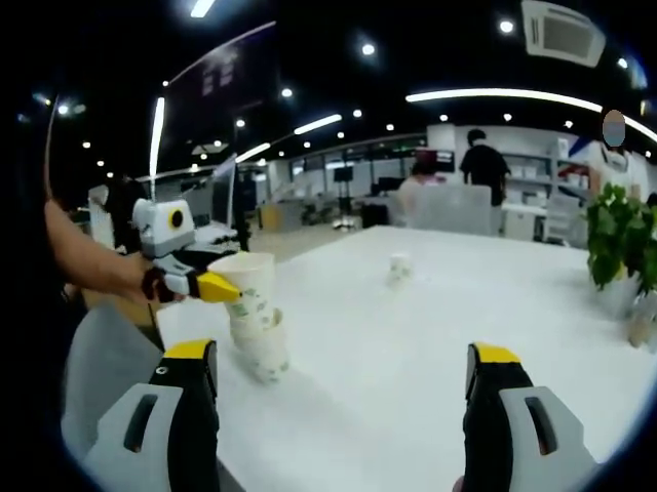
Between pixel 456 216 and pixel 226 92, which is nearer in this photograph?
pixel 226 92

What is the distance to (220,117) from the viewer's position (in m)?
0.53

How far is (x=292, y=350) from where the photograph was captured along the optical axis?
13.02 inches

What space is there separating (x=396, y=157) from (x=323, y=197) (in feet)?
7.43

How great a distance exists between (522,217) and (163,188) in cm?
786.9

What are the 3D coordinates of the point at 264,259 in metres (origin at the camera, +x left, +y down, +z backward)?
(0.080, 0.011, -0.222)

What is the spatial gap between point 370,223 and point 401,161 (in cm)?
204.4

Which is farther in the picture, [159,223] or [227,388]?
[227,388]

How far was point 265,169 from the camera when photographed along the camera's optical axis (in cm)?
558.1

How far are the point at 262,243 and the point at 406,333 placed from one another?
466.6cm

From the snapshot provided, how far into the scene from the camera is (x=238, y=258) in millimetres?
233

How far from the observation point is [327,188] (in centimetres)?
581.7

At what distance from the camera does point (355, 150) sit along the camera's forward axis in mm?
5570

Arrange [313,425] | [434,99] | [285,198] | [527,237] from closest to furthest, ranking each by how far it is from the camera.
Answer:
[313,425], [527,237], [434,99], [285,198]

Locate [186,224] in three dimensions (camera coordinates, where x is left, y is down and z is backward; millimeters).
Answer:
(202, -33, -235)

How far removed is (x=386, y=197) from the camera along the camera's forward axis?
4.57 meters

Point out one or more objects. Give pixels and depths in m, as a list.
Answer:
- white desk (431, 308): 0.417 m

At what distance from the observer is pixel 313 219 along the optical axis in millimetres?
5953
